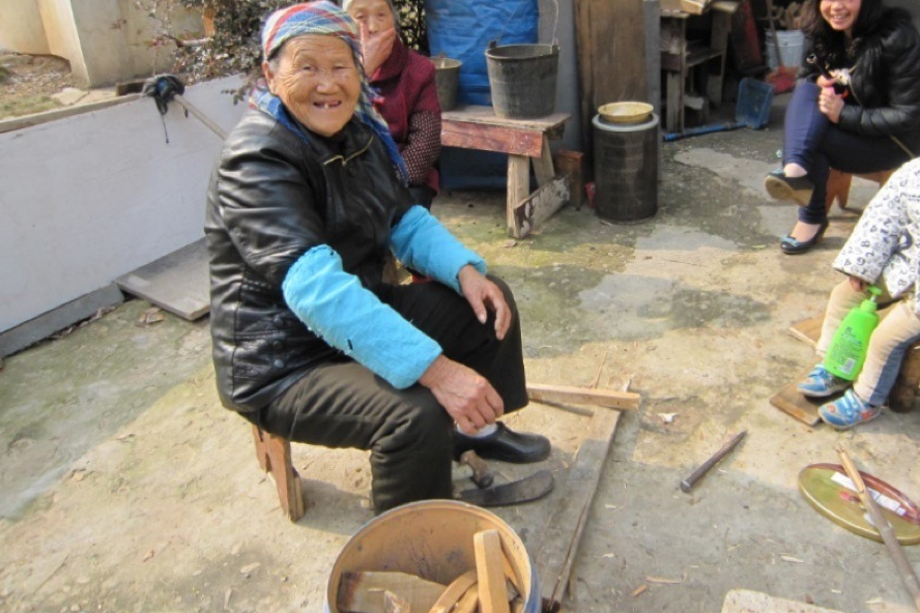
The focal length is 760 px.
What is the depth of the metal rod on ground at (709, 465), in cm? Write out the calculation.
Edge pixels: (681, 490), (745, 430)
Real size ≈ 32.3 cm
Apparent size = √((745 - 681)² + (490 - 430)²) = 88 px
Depth = focal length × real size / apparent size = 760 × 32.3 / 88 = 279.0 cm
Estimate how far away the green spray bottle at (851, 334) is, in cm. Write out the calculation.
Edge pixels: (875, 285), (836, 377)
Real size ≈ 39.1 cm
Apparent size = √((875 - 836)² + (377 - 285)²) = 100 px
Depth = focal length × real size / apparent size = 760 × 39.1 / 100 = 297.2 cm
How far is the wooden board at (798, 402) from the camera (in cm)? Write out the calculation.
Edge pixels: (778, 389), (819, 424)
Real size ≈ 21.2 cm
Apparent size = √((819 - 778)² + (424 - 389)²) = 54 px
Depth = focal length × real size / apparent size = 760 × 21.2 / 54 = 298.4 cm
